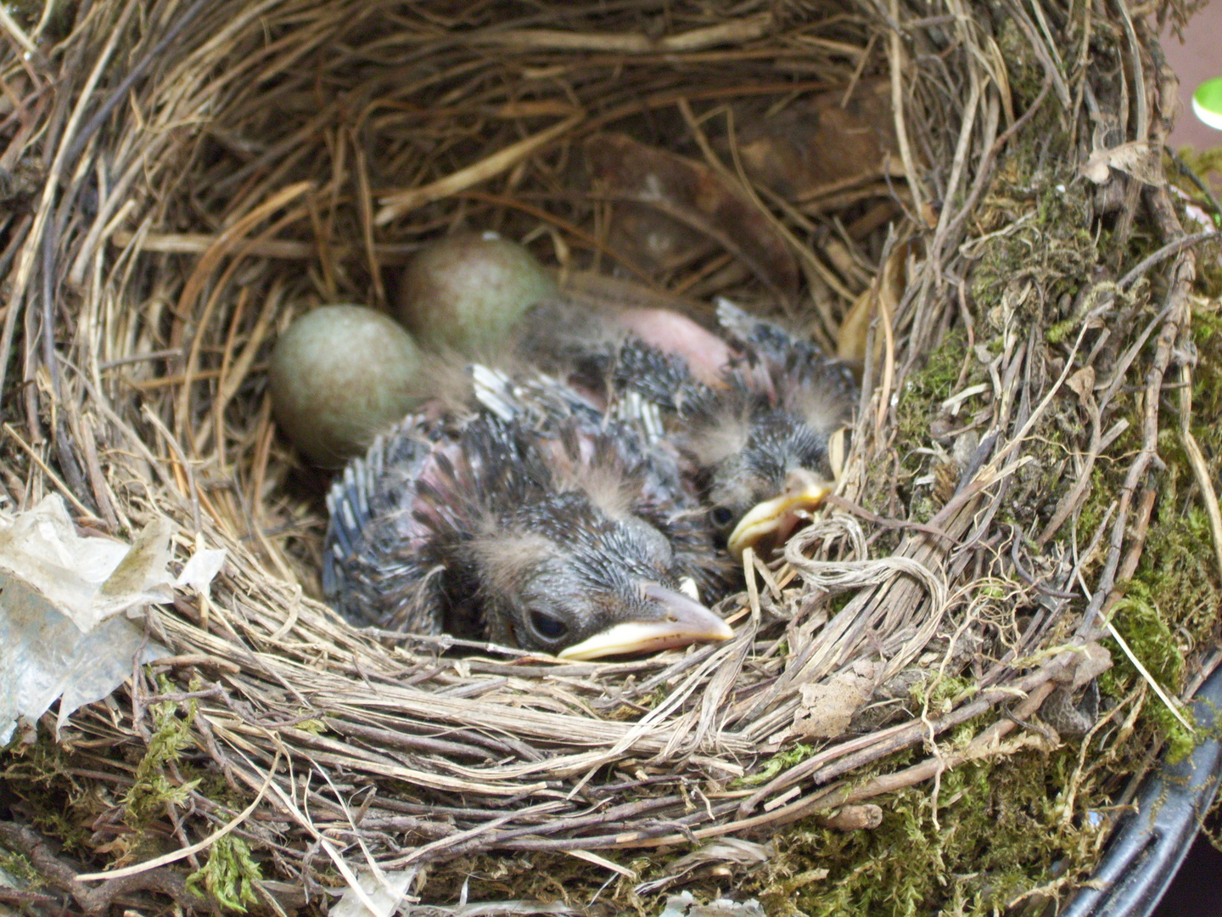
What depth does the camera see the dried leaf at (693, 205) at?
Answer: The camera is 21.8 centimeters from the dried leaf at (693, 205).
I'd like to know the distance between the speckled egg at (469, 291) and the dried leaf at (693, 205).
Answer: Approximately 4.3 centimeters.
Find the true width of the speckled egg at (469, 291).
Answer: I'd estimate 1.9 centimeters.
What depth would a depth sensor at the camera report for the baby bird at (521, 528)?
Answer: Looks like 16.2 centimeters.
